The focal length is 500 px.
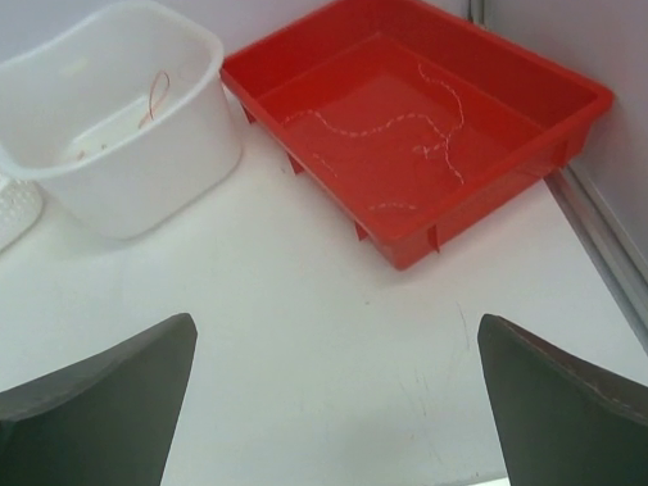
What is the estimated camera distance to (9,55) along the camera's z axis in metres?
0.798

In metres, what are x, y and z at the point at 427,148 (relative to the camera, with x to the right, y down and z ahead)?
(0.129, -0.117, 0.623)

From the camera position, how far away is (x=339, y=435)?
42.7 cm

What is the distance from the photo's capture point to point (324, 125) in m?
0.703

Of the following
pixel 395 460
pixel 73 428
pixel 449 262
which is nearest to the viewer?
pixel 73 428

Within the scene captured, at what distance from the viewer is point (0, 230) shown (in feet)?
2.174

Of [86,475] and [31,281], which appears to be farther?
[31,281]

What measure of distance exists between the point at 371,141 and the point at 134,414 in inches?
22.98

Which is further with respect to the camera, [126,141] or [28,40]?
[28,40]

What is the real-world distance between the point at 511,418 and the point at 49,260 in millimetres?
676

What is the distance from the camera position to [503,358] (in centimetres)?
12.4

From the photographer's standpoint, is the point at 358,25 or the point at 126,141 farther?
the point at 358,25

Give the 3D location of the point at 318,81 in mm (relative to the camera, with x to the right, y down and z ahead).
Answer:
(-7, -245, 772)

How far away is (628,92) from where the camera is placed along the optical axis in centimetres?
48.4

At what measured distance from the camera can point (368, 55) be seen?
2.580ft

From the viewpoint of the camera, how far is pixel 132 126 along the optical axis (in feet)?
2.663

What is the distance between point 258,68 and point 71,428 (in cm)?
73.3

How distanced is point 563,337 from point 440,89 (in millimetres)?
395

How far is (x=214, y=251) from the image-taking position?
59.9cm

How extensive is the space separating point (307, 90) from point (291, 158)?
18.9 centimetres

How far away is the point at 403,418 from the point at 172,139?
0.391m

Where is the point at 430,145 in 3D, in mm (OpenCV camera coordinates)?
(133, -121, 625)

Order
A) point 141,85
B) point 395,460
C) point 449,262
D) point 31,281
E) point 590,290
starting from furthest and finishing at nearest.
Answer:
1. point 141,85
2. point 31,281
3. point 449,262
4. point 590,290
5. point 395,460
